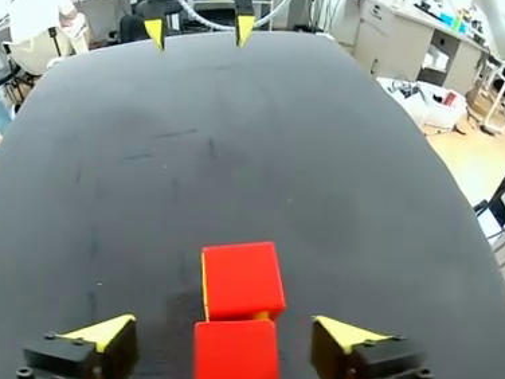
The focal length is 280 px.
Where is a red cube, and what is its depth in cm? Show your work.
Position in the image: (243, 289)
Edge pixels: (202, 286), (281, 279)
Span in pixels = √((281 - 202)² + (286 - 279)²) = 79 px
Physical span ≈ 3.2 cm
Depth = focal length × physical span / span in pixels = 280 × 3.2 / 79 = 11.3 cm
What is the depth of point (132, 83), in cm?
42.1
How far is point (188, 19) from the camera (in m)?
1.959
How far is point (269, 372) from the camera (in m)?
0.094
